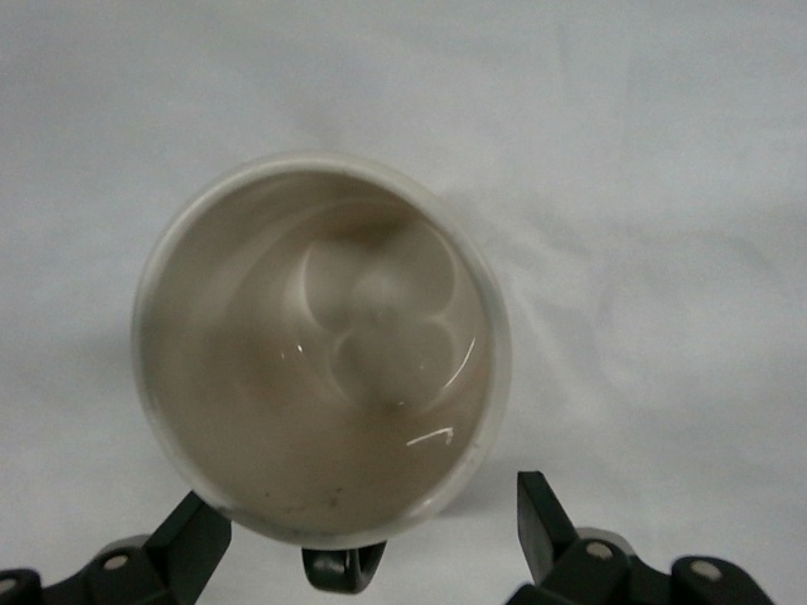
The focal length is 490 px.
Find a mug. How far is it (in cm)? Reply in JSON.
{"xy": [315, 353], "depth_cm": 18.0}
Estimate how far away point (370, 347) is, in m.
0.182
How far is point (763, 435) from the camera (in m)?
0.176
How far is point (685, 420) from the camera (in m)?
0.179
